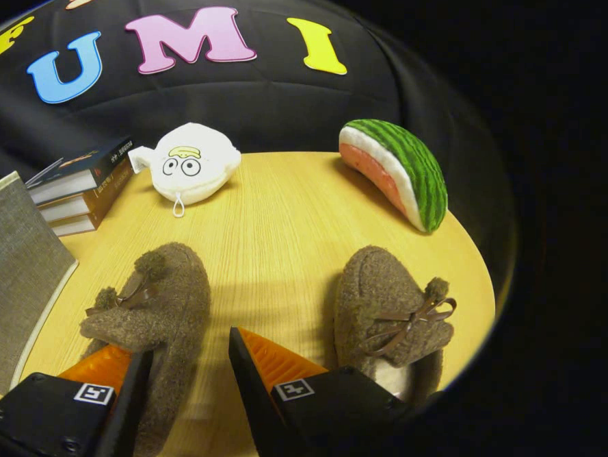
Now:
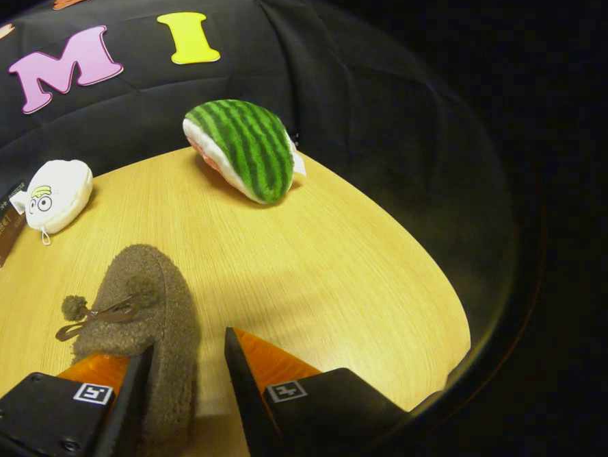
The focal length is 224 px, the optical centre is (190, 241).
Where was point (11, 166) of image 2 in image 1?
[101, 126]
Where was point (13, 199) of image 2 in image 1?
[132, 153]
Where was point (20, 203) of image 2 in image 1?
[143, 160]
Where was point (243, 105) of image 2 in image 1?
[411, 135]
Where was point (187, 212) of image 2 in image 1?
[360, 219]
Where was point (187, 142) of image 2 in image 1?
[306, 146]
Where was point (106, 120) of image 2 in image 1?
[232, 101]
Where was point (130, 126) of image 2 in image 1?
[256, 114]
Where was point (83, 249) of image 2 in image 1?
[246, 235]
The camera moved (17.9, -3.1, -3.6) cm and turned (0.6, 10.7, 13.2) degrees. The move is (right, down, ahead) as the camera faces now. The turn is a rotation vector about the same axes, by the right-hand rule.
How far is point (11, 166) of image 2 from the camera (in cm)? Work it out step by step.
Same point in image 1: (101, 126)
Lens distortion: too large to triangulate
Depth by eye ≈ 55.7 cm
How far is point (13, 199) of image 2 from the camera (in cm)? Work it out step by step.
Same point in image 1: (132, 153)
Lens distortion: too large to triangulate
Depth by eye ≈ 36.9 cm
